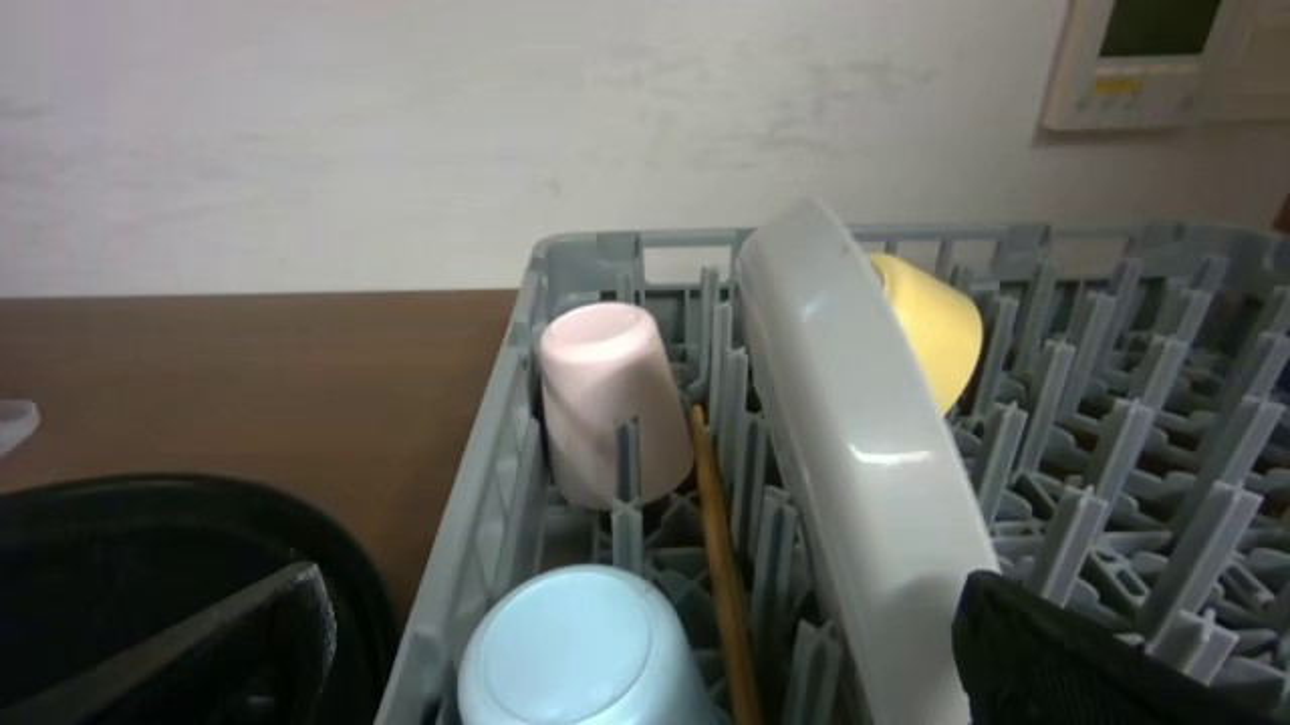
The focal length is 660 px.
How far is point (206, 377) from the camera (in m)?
0.497
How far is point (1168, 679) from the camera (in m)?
0.063
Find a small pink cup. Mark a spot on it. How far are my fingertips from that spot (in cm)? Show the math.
Where the fingertips would meet: pixel (637, 600), depth ≈ 9.5 cm
Small pink cup: pixel (607, 373), depth ≈ 29.8 cm
Ahead = object depth - fingertip depth = 29.8 - 9.5 = 20.3 cm
Right of the fingertips ≈ -1.4 cm
Down from the fingertips ≈ -2.9 cm
Straight-line distance = √(ahead² + right² + down²) = √(20.3² + (-1.4)² + (-2.9)²) = 20.6 cm
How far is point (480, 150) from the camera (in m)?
0.569
